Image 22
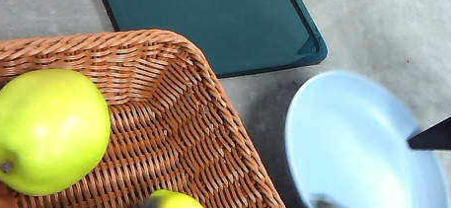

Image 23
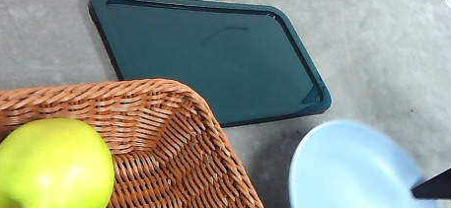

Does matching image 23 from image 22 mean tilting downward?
No.
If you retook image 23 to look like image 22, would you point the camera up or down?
Down.
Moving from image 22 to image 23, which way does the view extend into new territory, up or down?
Up.
